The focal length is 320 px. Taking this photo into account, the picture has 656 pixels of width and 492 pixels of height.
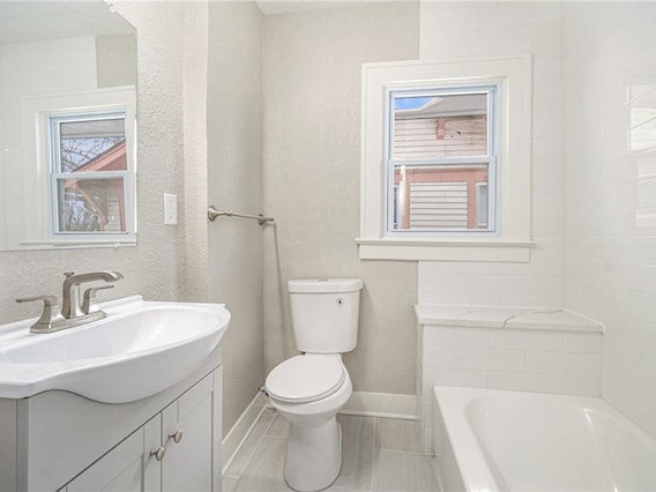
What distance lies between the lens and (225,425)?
151 centimetres

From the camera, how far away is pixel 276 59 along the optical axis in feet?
6.52

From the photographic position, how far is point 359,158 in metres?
1.91

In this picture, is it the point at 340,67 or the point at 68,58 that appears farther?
the point at 340,67

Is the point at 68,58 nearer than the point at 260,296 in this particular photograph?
Yes

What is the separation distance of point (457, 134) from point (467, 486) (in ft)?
5.74

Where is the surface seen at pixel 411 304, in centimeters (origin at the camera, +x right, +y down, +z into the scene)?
(50, 35, 187)

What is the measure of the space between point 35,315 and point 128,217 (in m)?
0.42

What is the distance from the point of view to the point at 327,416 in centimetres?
131

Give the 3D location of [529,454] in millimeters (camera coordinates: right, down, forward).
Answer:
(842, 869, 1302)

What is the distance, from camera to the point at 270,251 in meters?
2.01

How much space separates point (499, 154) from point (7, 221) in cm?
210

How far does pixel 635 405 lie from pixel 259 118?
2249mm

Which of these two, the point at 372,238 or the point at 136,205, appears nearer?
the point at 136,205

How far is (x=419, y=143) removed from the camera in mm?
1944

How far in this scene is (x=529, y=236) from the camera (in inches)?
68.5

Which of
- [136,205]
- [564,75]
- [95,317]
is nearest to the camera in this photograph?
[95,317]

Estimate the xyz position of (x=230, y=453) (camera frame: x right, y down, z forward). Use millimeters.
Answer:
(-462, 986, 1515)

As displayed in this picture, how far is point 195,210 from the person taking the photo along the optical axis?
1387 mm

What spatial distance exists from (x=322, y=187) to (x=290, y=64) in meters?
0.80

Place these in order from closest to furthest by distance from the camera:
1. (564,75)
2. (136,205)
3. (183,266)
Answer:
(136,205) → (183,266) → (564,75)

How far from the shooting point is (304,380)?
138 centimetres

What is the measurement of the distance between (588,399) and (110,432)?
1.80 metres
